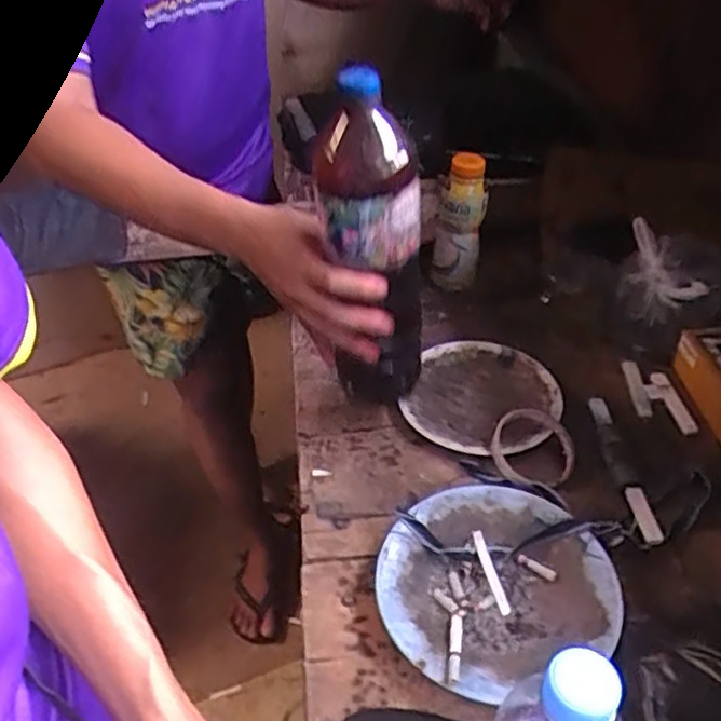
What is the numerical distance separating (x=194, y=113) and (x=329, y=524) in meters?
0.622

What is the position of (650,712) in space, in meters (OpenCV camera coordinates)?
(0.199, 0.242, 0.498)

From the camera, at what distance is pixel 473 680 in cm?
53.1

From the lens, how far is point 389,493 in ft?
2.279

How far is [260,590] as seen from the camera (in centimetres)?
147.3

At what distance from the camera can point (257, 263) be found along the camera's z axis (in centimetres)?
65.8

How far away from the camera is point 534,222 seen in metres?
0.989

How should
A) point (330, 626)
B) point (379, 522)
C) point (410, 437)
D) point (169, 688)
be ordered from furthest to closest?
point (410, 437)
point (379, 522)
point (330, 626)
point (169, 688)

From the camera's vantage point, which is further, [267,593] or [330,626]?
[267,593]

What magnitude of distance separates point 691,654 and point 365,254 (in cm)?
38.0

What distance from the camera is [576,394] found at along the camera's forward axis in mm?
780

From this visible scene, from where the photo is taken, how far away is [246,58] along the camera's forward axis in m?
1.046

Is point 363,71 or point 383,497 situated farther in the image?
point 383,497

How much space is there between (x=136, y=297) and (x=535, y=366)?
2.129 ft

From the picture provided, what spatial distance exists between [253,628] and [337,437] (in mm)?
840

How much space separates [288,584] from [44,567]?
1073mm

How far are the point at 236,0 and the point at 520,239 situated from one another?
0.502m

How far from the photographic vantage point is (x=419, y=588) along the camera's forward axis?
23.88 inches

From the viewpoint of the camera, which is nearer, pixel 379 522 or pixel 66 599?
pixel 66 599

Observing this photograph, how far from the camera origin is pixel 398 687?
552mm

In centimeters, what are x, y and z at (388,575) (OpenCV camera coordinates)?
(2.3, 17.8, 59.9)

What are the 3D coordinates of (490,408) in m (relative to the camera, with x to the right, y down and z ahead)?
(0.137, 0.051, 0.762)

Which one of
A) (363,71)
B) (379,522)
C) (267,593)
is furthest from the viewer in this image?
(267,593)
